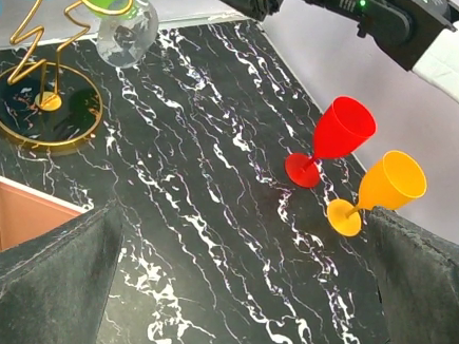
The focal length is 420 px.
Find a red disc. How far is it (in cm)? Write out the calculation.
Location: (303, 174)
Edges: (291, 154), (313, 187)
Size in pixels = √((313 - 291)² + (187 - 154)²) = 40 px
Real size ≈ 7.4 cm
Distance from the camera = focal length · real size / size in pixels = 420 · 7.4 / 40 = 77.7 cm
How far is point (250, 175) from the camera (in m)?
0.726
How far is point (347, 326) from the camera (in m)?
0.647
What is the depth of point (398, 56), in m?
0.418
